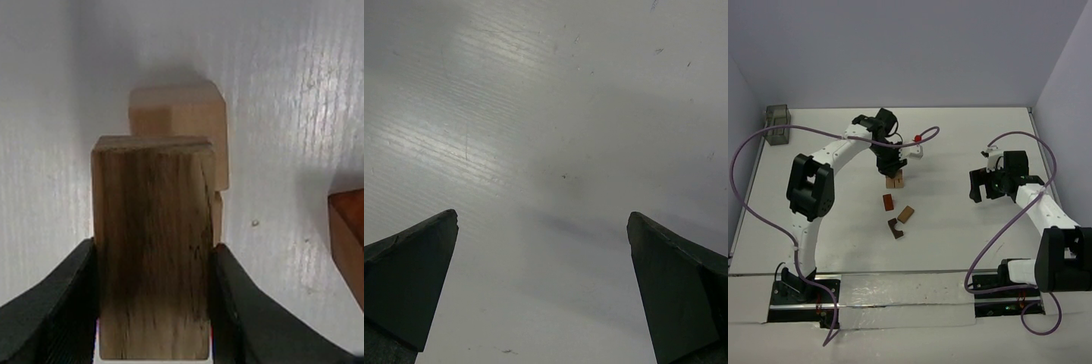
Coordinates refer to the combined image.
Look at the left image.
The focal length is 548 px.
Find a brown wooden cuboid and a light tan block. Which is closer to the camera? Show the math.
Brown wooden cuboid: at (152, 235), depth ~ 13.2 cm
Light tan block: at (180, 117), depth ~ 16.2 cm
Compare the depths: 13.2 < 16.2
Closer to the camera: brown wooden cuboid
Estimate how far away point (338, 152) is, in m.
0.204
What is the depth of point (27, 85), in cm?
19.0
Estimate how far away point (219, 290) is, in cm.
11.1
